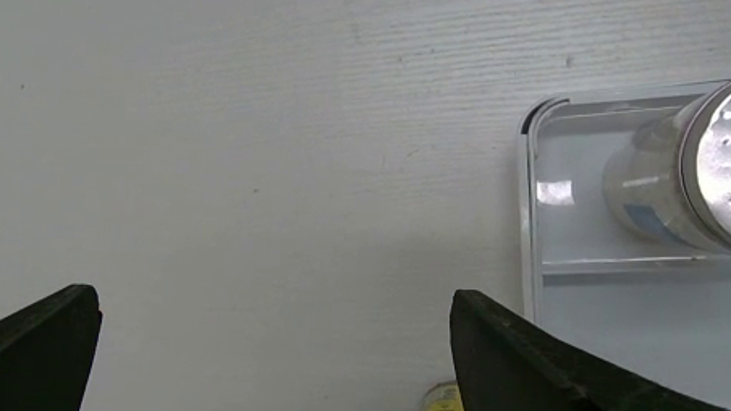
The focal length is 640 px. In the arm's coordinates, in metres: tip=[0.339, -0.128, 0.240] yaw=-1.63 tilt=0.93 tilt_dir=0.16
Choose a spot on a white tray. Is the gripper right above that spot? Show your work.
White tray: pixel (723, 329)
Where the gripper would land: (397, 267)
Error right in the image ≈ 0.163 m
Error up in the image ≈ -0.028 m
Image right, in the arm's axes = (cos(yaw), sin(yaw)) = (cos(-1.63), sin(-1.63)) = (-0.059, -0.998)
Image up, in the arm's axes = (-sin(yaw), cos(yaw)) = (0.998, -0.059)
Move = error right * image right + error up * image up = 0.163 * (-0.059, -0.998) + (-0.028) * (0.998, -0.059) = (-0.038, -0.161) m
Goal = tip + move = (0.339, -0.128) + (-0.038, -0.161) = (0.301, -0.289) m
Length of the move = sqrt((-0.038)^2 + (-0.161)^2) = 0.165 m
Lined up (within 0.02 m)? 0.165 >= 0.02, so no
